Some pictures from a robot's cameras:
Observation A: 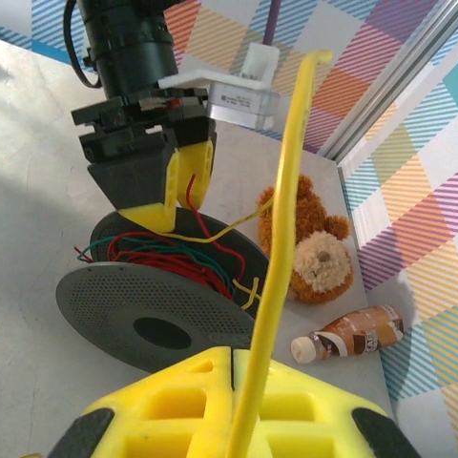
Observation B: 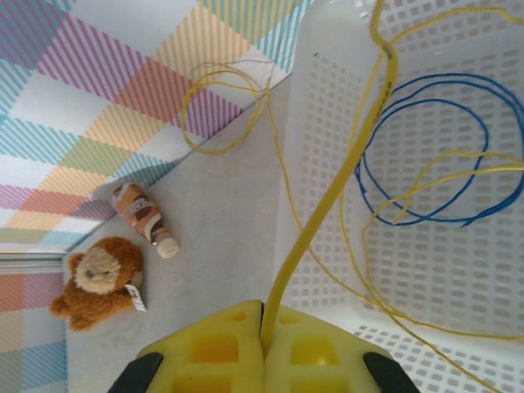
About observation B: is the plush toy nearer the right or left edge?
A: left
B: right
A

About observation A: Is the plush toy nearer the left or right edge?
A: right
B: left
A

